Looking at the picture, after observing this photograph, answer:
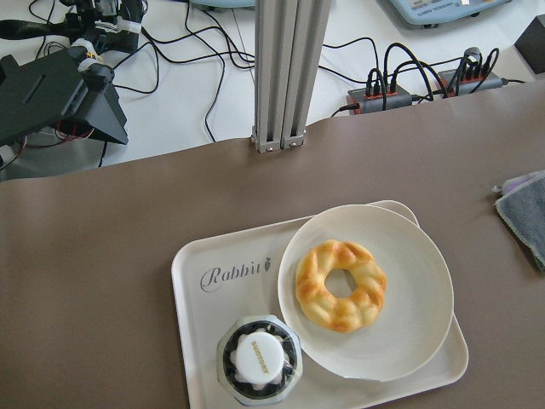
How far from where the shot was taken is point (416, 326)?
1.473 feet

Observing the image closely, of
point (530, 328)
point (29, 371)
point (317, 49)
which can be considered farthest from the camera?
point (530, 328)

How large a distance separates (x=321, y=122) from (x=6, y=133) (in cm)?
41.3

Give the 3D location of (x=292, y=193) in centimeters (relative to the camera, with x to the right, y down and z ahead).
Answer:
(2.5, -1.2, 51.4)

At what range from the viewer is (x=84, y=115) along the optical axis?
0.527 metres

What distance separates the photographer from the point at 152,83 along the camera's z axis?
704 mm

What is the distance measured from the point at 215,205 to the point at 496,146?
40.2 centimetres

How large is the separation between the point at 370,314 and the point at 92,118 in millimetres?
438

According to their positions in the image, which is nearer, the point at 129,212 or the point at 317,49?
the point at 317,49

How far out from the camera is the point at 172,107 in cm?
68.6

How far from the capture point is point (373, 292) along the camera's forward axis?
438 millimetres

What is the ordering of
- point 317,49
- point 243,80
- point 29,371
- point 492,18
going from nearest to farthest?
point 317,49 < point 29,371 < point 243,80 < point 492,18

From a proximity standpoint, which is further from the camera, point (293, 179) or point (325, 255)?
point (293, 179)

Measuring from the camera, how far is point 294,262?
0.464m

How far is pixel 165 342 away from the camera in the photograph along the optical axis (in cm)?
43.9

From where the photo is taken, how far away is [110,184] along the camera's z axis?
0.510 meters

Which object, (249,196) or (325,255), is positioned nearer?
(325,255)

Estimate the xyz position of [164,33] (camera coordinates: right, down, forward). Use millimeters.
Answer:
(-208, -324, 752)

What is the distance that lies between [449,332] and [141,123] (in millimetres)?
558

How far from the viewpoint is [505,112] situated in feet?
1.906

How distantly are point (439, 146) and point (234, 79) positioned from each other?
14.71 inches

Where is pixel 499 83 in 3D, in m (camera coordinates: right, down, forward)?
(0.397, -0.210, 0.690)

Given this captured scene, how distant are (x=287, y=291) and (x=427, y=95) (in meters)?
0.454
